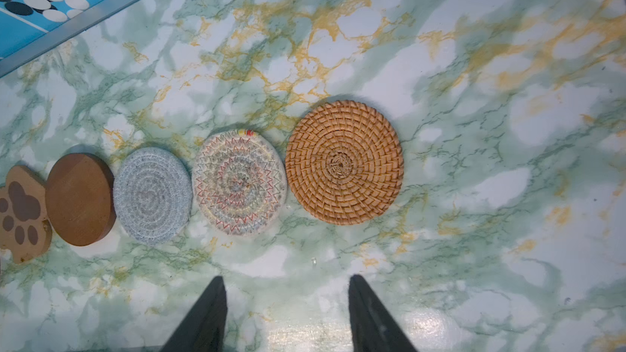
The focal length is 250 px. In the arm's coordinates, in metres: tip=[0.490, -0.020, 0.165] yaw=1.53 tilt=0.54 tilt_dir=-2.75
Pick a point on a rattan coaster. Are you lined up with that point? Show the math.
Rattan coaster: pixel (345, 160)
Where the gripper would land: (318, 209)
Offset right in the picture ≈ 0.024 m
Offset up in the picture ≈ 0.043 m
Picture right, in the arm's axes = (cos(yaw), sin(yaw)) = (cos(1.53), sin(1.53)) = (0.041, 0.999)
Picture up, in the arm's axes = (-sin(yaw), cos(yaw)) = (-0.999, 0.041)
Move = offset right * picture right + offset up * picture up = 0.024 * (0.041, 0.999) + 0.043 * (-0.999, 0.041) = (-0.042, 0.026) m
New position = tip + move = (0.490, -0.020) + (-0.042, 0.026) = (0.448, 0.006) m
Length of the move = sqrt((-0.042)^2 + 0.026^2) = 0.049 m
Lined up (within 0.02 m)? 0.049 >= 0.02, so no
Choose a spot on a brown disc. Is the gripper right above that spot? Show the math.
Brown disc: pixel (79, 184)
Where the gripper would land: (318, 209)
Offset right in the picture ≈ -0.285 m
Offset up in the picture ≈ 0.012 m
Picture right, in the arm's axes = (cos(yaw), sin(yaw)) = (cos(1.53), sin(1.53)) = (0.041, 0.999)
Picture up, in the arm's axes = (-sin(yaw), cos(yaw)) = (-0.999, 0.041)
Move = offset right * picture right + offset up * picture up = -0.285 * (0.041, 0.999) + 0.012 * (-0.999, 0.041) = (-0.024, -0.284) m
New position = tip + move = (0.490, -0.020) + (-0.024, -0.284) = (0.466, -0.304) m
Length of the move = sqrt((-0.024)^2 + (-0.284)^2) = 0.285 m
Lined up (within 0.02 m)? 0.285 >= 0.02, so no
